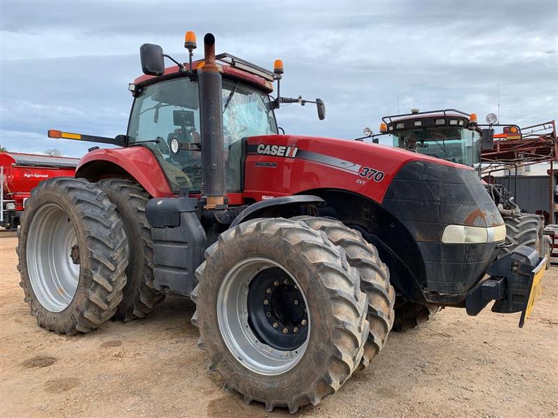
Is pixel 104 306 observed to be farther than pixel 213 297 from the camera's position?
Yes

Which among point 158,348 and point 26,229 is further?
point 26,229

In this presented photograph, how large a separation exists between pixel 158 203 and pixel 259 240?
1581mm

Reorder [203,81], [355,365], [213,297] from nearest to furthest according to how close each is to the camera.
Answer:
[355,365] → [213,297] → [203,81]

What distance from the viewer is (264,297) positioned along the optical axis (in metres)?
3.14

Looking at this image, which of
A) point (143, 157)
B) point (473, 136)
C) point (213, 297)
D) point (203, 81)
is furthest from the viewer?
point (473, 136)

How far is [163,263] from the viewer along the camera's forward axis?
13.1 feet

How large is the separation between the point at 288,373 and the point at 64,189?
2977 millimetres

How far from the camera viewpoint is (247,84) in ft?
14.5

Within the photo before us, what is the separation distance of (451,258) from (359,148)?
1082 mm

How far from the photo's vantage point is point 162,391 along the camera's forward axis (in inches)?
119

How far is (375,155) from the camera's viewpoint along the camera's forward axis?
3.34 m

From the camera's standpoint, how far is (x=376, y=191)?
3.29 m

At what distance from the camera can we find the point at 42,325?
14.7ft

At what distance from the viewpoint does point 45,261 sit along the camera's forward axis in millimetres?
4836

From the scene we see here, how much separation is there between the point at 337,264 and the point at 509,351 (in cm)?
234

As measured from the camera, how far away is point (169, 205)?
3.92 m

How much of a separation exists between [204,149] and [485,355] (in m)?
3.00

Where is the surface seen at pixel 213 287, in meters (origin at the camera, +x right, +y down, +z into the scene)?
(-0.46, 0.55, 3.02)

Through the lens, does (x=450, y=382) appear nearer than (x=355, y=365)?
No

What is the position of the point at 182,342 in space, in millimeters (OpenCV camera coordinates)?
(-888, 1228, 3977)

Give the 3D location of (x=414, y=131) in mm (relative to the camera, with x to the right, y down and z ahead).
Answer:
(2371, -1359, 7562)

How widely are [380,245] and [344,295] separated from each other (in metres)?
0.99
